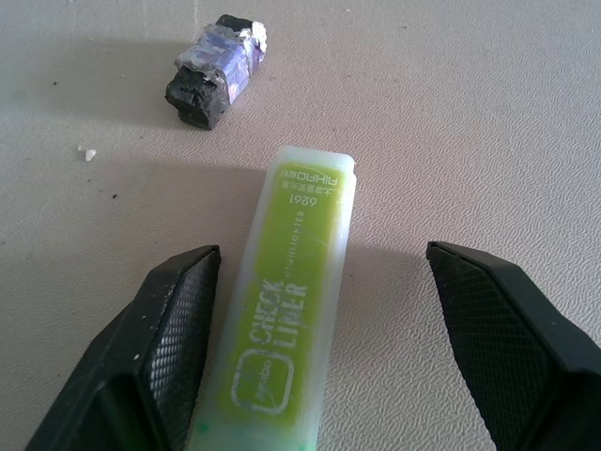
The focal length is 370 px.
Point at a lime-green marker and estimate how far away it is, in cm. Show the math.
Pixel: (290, 310)
Edges: (232, 297), (335, 313)
Size in the image = sqrt((335 - 232)**2 + (313 - 297)**2) = 104 px
Real size ~ 2.3 cm
Depth = focal length * real size / size in the image = 370 * 2.3 / 104 = 8.2 cm
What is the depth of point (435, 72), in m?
0.14
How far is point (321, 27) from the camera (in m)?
0.15
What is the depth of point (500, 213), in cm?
11.0
